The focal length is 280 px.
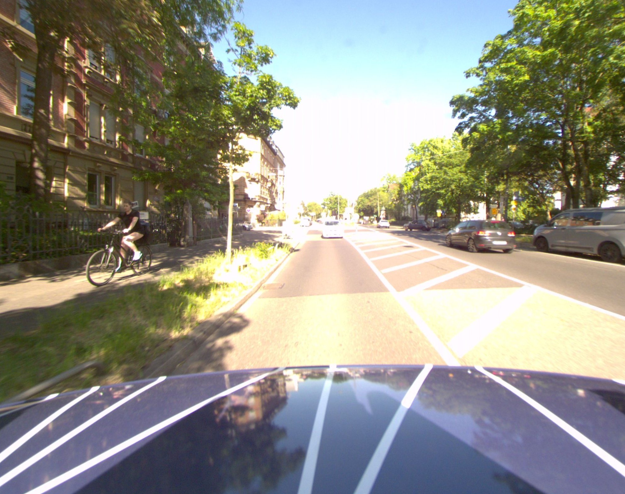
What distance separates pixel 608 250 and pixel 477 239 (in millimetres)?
4157

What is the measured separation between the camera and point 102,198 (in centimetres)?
1565

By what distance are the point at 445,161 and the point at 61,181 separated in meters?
36.5

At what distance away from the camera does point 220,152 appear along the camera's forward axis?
26.4 feet

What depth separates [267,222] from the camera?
49926 mm

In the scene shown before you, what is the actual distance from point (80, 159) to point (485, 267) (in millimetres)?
17981

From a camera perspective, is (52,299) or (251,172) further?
(251,172)

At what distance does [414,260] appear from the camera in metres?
10.0

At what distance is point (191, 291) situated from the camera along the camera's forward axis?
6.23 m

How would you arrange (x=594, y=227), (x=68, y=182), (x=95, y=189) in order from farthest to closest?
(x=95, y=189), (x=68, y=182), (x=594, y=227)

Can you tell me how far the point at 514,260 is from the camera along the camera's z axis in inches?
381

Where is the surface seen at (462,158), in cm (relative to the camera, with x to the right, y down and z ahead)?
(1970, -1157, 3501)

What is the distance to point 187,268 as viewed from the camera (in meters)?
8.69

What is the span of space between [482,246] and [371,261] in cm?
484

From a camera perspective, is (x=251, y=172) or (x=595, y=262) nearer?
(x=595, y=262)

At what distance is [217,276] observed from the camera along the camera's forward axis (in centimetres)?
706

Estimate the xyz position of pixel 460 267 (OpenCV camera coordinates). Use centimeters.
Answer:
(454, 61, 842)

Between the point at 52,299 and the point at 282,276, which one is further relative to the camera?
the point at 282,276

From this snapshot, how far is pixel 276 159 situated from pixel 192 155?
48.0m

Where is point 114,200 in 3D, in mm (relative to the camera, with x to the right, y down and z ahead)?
(-11006, -2679, 16614)

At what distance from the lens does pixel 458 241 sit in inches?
527

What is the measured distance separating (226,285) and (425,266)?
235 inches

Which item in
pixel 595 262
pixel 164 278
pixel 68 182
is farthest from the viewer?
pixel 68 182
